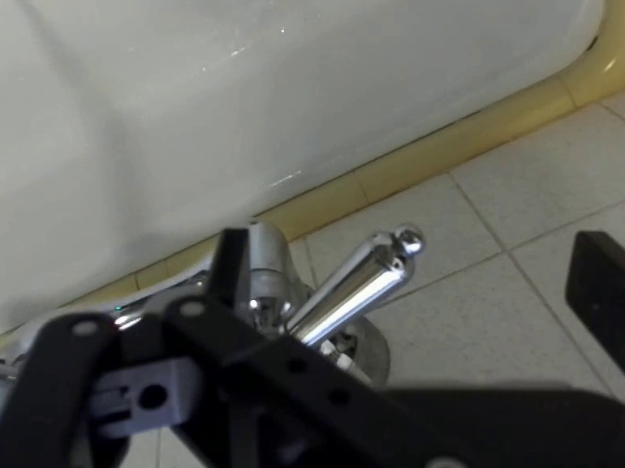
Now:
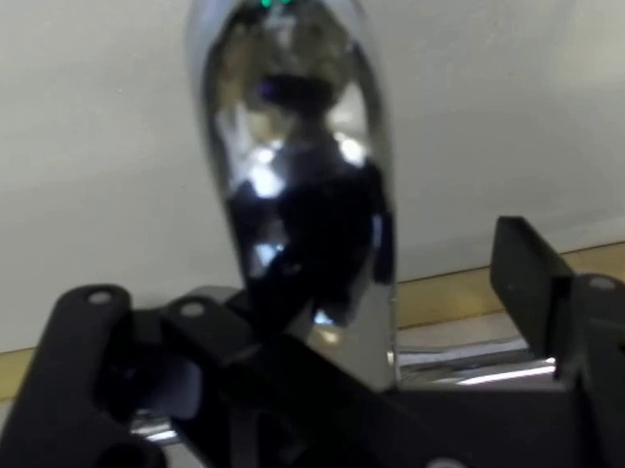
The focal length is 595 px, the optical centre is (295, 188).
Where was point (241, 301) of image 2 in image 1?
on the gripper
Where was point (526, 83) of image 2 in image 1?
[329, 15]
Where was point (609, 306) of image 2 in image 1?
on the gripper
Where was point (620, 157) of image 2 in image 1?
[405, 65]
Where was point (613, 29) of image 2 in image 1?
out of view
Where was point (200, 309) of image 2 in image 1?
on the gripper
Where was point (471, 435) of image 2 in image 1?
on the gripper
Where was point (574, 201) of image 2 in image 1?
[365, 117]
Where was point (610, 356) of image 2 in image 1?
on the gripper
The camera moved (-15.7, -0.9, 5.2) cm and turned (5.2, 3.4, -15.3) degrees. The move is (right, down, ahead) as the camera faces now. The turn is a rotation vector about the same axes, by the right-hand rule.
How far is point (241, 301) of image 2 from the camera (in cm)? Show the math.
In image 1: it moves with the camera, so can't triangulate
Estimated depth ≈ 12.7 cm
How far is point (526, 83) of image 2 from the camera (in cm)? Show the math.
In image 1: (329, 15)
Lens distortion: small
Without the rotation = (329, 15) rotated by (-5.2, -3.4, 15.3) degrees = (330, 82)
Parallax in x = 330 - 526 = -196 px
Pixels from centre = 330 - 295 = 35 px
Depth = (focal length × move right - pixels from centre × move ahead) / parallax = (595 × (-15.7) - 35 × 5.2) / (-196) = (-9341.5 - 182) / (-196) = -9523.5 / (-196) = 48.6 cm
